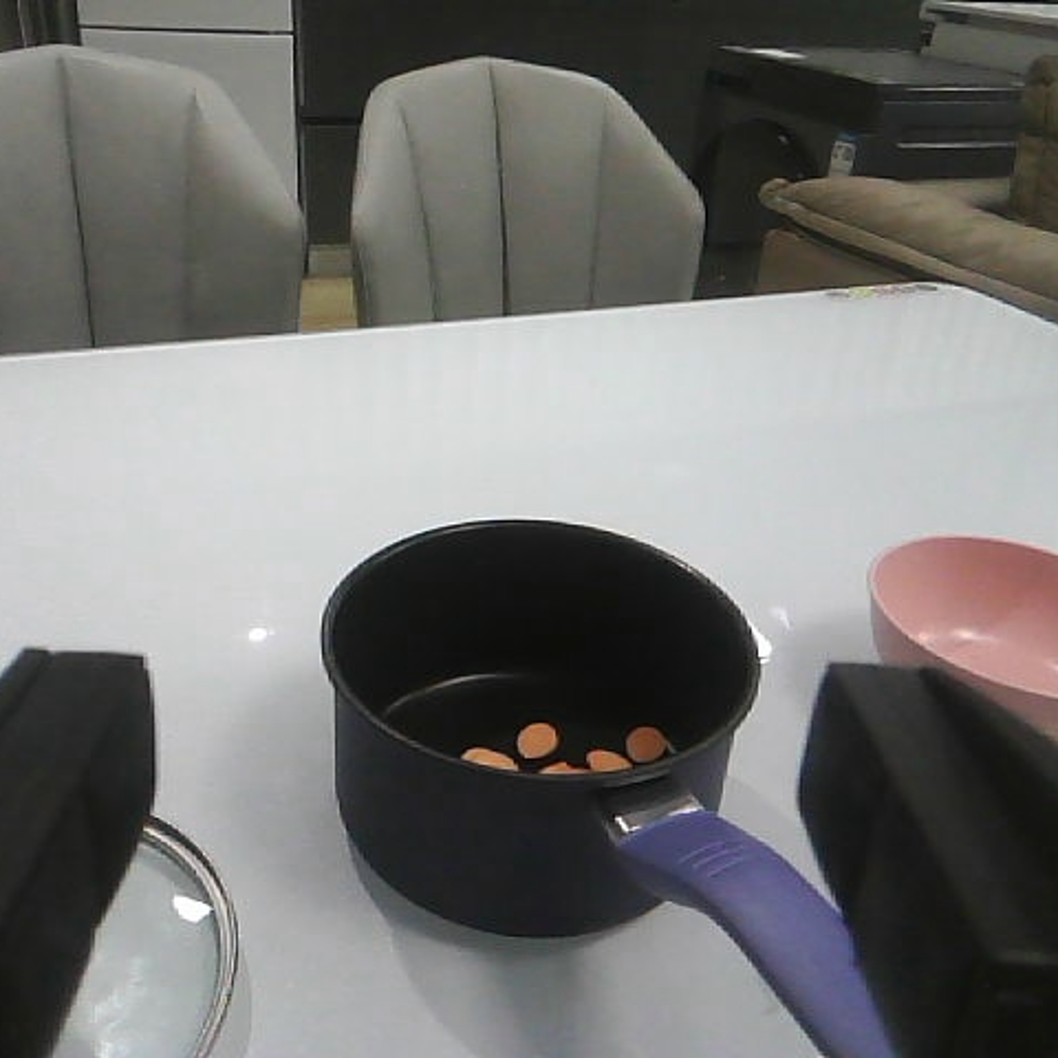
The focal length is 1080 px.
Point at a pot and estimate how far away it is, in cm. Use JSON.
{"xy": [470, 633], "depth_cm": 51.0}
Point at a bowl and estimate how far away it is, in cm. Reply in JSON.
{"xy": [1023, 622], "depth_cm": 55.6}
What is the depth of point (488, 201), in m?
1.432
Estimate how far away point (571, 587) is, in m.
0.488
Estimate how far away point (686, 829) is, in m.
0.339
